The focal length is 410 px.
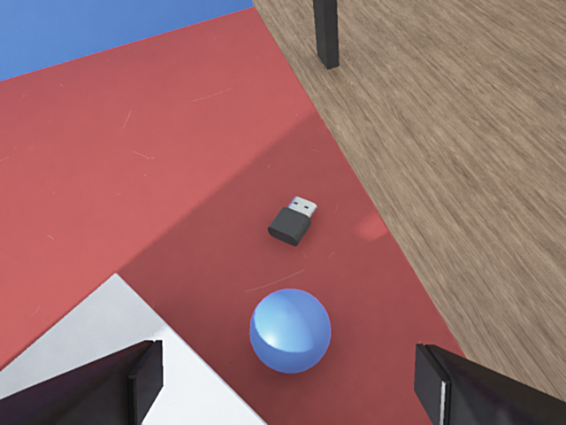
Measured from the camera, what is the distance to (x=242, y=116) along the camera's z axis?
34.2 cm

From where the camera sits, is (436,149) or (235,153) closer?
(235,153)

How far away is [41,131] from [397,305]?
1.103ft

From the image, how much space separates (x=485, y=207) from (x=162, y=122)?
1.146 meters

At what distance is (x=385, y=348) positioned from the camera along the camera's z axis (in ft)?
0.695

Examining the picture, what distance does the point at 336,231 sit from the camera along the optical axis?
0.260 metres

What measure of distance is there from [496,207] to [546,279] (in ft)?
0.824

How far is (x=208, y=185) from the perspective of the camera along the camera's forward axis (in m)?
0.300

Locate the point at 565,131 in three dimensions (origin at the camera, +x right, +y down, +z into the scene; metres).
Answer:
(0.947, -0.271, 1.387)

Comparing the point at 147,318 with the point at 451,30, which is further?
the point at 451,30

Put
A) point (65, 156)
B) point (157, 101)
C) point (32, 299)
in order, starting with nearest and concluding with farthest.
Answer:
point (32, 299) → point (65, 156) → point (157, 101)

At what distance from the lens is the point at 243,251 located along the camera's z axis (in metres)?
0.260

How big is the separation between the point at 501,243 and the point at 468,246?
0.092m

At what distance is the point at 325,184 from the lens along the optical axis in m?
0.285

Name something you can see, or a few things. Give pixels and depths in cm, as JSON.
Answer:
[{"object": "ball", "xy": [290, 330], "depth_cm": 18.5}, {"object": "plug", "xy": [293, 221], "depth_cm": 25.5}]

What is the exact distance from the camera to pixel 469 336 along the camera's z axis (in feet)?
3.368

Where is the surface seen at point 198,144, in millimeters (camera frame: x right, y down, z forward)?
(-67, -54, 328)

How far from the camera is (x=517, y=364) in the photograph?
97.2 centimetres
